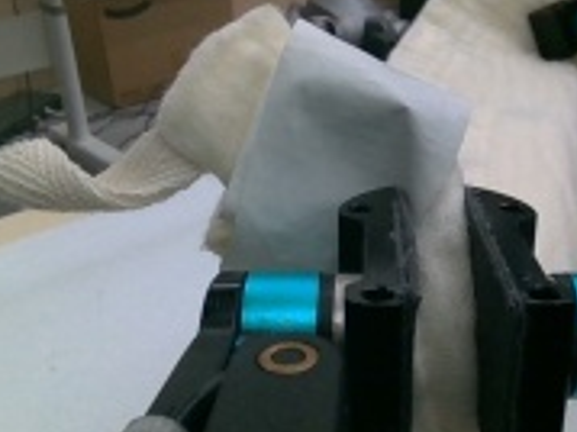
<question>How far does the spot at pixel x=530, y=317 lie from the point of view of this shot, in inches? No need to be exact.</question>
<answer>Around 3in</answer>
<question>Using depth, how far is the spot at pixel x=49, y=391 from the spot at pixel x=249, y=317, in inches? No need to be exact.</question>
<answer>Around 11in</answer>
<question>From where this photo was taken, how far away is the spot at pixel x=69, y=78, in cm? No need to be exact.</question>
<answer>Around 197cm</answer>
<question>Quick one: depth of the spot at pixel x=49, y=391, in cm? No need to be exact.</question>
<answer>Around 34cm</answer>
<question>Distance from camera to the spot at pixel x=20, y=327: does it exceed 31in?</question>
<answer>No</answer>
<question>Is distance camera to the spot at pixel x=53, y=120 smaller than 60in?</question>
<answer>No</answer>
